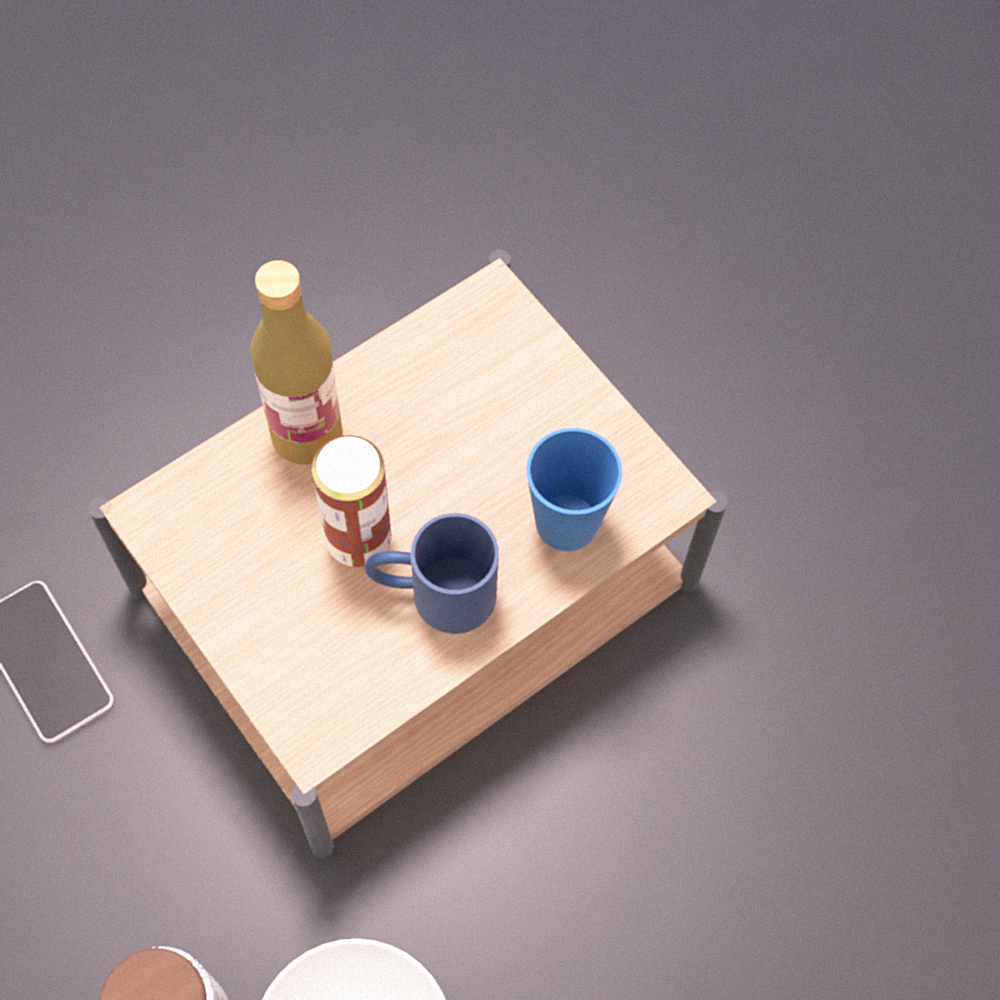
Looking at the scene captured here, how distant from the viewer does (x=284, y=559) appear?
49.47 inches

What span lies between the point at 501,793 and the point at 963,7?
1.03 meters

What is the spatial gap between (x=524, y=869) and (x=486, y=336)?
0.46 m

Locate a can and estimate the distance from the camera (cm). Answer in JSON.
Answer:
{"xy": [352, 499], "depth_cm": 113.7}

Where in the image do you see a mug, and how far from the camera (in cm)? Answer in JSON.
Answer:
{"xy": [449, 566], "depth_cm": 125.3}

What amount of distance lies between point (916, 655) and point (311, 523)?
564mm

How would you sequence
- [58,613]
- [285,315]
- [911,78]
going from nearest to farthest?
[285,315]
[58,613]
[911,78]

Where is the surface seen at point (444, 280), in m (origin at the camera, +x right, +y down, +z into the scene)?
(-0.056, -0.221, 1.580)

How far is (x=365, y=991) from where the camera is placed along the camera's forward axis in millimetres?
1280

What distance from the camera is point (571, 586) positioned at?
1252 millimetres

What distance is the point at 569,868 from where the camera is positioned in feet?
4.37

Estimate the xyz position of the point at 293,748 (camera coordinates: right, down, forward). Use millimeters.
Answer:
(-157, 189, 1191)

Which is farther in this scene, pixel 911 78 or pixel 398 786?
pixel 911 78

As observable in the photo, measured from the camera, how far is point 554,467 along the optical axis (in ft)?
4.08

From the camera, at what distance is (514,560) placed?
126.0 cm

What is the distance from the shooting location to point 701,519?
51.55 inches

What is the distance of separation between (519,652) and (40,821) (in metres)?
0.44

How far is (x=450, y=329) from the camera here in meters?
1.35

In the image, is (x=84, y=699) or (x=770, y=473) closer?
(x=84, y=699)
